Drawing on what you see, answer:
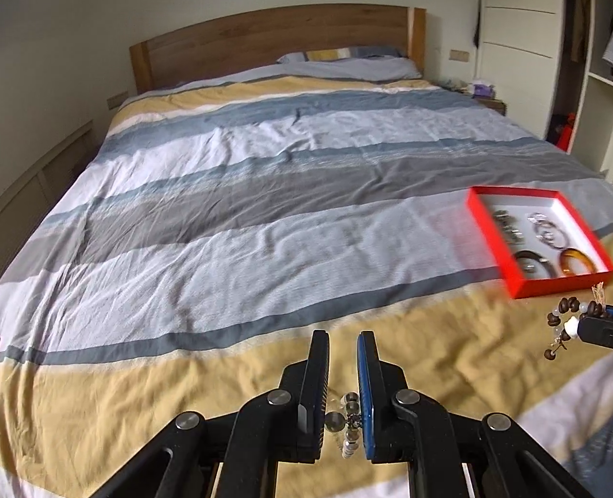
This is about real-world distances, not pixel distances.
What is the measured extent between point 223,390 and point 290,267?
17.6 centimetres

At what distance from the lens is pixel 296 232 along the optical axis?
1.423 feet

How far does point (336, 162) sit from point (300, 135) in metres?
0.200

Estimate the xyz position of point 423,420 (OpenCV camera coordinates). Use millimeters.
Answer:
(29, 45, 64)

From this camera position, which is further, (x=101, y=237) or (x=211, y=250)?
(x=101, y=237)

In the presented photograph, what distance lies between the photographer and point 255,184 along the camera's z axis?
55.9 centimetres

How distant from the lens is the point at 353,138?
0.718 m

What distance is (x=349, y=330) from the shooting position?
299 mm

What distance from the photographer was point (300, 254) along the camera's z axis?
15.57 inches

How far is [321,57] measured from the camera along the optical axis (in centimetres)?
147.5

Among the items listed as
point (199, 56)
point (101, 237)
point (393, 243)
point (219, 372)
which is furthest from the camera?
point (199, 56)

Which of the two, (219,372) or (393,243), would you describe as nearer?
(219,372)

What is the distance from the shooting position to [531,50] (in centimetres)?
107.5

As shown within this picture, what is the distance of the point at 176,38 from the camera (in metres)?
1.336

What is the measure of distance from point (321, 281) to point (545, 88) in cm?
180.4

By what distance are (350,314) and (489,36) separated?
2254 mm

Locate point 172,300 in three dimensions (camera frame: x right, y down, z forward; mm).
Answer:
(-175, 64, 354)

